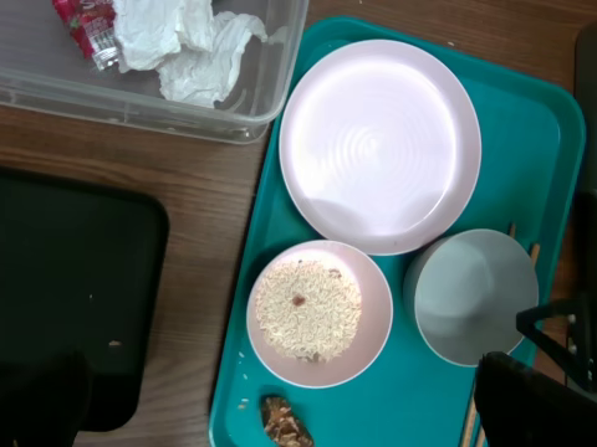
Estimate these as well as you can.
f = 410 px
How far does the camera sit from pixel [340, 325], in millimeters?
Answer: Roughly 357mm.
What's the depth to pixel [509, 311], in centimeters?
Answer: Looks like 38.2cm.
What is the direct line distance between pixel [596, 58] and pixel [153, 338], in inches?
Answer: roughly 19.4in
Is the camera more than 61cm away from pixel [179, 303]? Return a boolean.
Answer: false
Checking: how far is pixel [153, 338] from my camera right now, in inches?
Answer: Its depth is about 13.4in.
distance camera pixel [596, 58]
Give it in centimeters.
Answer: Roughly 40.1cm.
